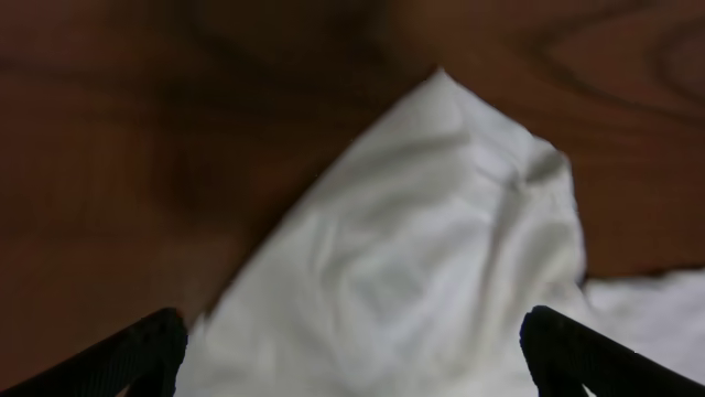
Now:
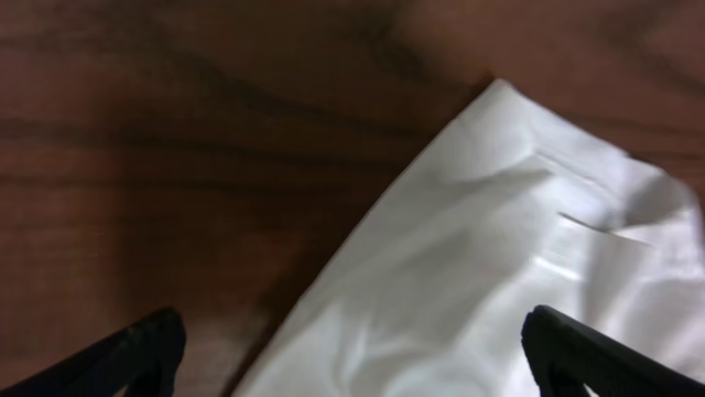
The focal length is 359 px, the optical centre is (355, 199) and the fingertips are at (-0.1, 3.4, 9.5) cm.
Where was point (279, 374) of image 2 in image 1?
[268, 265]
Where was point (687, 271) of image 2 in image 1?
[565, 218]
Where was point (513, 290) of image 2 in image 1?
[441, 219]
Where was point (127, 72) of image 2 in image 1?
[168, 47]
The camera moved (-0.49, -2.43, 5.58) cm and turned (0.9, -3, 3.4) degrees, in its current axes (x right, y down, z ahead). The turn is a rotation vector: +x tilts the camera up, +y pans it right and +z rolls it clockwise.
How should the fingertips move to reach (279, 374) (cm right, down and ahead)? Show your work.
Same point in image 1: (268, 265)
Lens distortion: small
Without the rotation = (268, 265) rotated by (-0.9, 3, -3.4) degrees = (292, 275)
Parallax in y = 275 - 374 = -99 px
Pixels from centre = 275 - 199 = 76 px
Depth = (focal length · move down - pixels from centre · move ahead) / parallax = (359 · (-2.43) - 76 · 5.58) / (-99) = (-872.37 - 424.08) / (-99) = -1296.45 / (-99) = 13.1 cm
Right of the camera = (x - centre x) · depth / focal length = (279 - 355) · 13.1 / 359 = -2.8 cm
Down from the camera = (y - centre y) · depth / focal length = (374 - 199) · 13.1 / 359 = 6.4 cm
From the fingertips = (right, down, depth) - fingertips = (-2.8, 6.4, 13.1) - (-0.1, 3.4, 9.5) = (-2.7, 3.0, 3.6) cm
Between the fingers? no
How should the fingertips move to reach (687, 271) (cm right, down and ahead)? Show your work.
Same point in image 1: (565, 218)
Lens distortion: small
Without the rotation = (565, 218) rotated by (-0.9, 3, -3.4) degrees = (592, 211)
Parallax in x = 592 - 687 = -95 px
Pixels from centre = 592 - 355 = 237 px
Depth = (focal length · move right - pixels from centre · move ahead) / parallax = (359 · (-0.49) - 237 · 5.58) / (-95) = (-175.91 - 1322.46) / (-95) = -1498.37 / (-95) = 15.8 cm
Right of the camera ≈ 14.8 cm
Down from the camera ≈ 3.2 cm
From the fingertips = (right, down, depth) - fingertips = (14.8, 3.2, 15.8) - (-0.1, 3.4, 9.5) = (14.9, -0.2, 6.3) cm
Between the fingers? no
